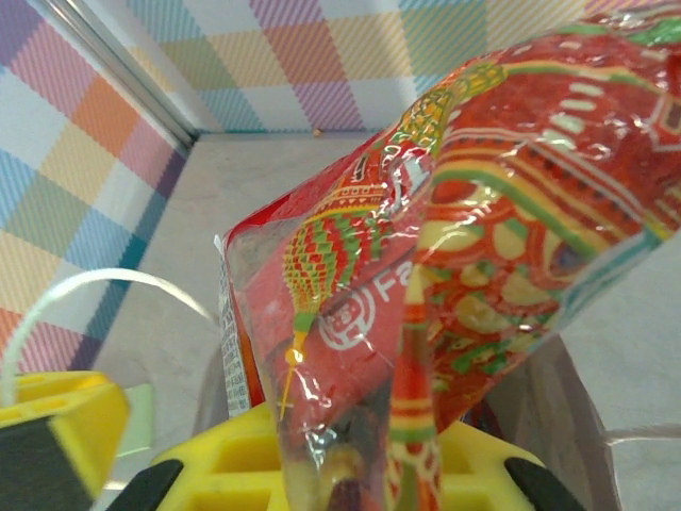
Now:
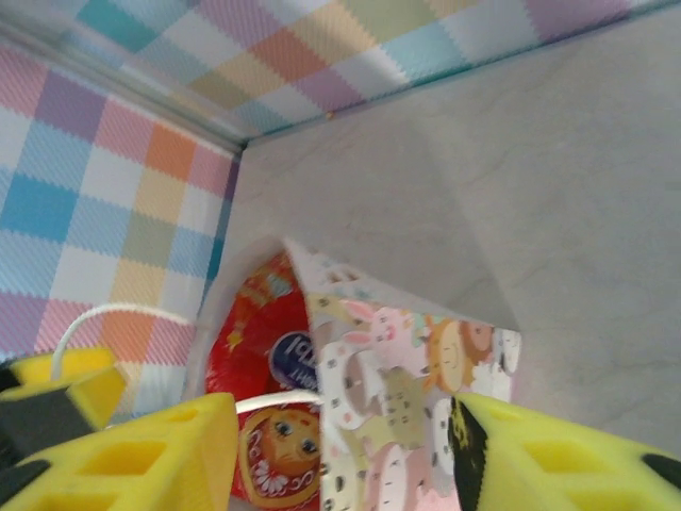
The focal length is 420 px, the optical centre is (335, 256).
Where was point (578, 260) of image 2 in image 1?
[600, 341]
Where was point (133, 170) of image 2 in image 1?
[55, 120]
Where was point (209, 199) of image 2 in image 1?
[137, 187]
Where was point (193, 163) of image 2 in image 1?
[130, 137]
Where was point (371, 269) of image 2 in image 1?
hidden
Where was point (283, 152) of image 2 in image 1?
[252, 157]
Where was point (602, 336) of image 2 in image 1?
[626, 424]
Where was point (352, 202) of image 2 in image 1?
hidden
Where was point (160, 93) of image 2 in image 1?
[119, 41]
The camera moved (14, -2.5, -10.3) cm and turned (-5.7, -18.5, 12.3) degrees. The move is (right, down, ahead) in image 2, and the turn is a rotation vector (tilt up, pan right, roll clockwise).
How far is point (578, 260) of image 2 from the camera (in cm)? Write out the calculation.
Match in image 1: (600, 341)
Lens distortion: small
Without the rotation = (600, 341) rotated by (5.7, 18.5, -12.3) degrees = (857, 225)
Shift in x = 857 - 578 = 279 px
Pixels from centre = 857 - 335 = 522 px
Depth = (focal length * move right - pixels from centre * move ahead) / shift = (420 * 14 - 522 * (-10.3)) / 279 = (5880 - (-5376.6)) / 279 = 11256.6 / 279 = 40.3 cm
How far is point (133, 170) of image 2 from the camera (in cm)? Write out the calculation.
Match in image 1: (55, 120)
Lens distortion: small
Without the rotation = (55, 120) rotated by (5.7, 18.5, -12.3) degrees = (193, 139)
Shift in x = 193 - 133 = 60 px
Pixels from centre = 193 - 335 = -142 px
Depth = (focal length * move right - pixels from centre * move ahead) / shift = (420 * 14 - (-142) * (-10.3)) / 60 = (5880 - 1462.6) / 60 = 4417.4 / 60 = 73.6 cm
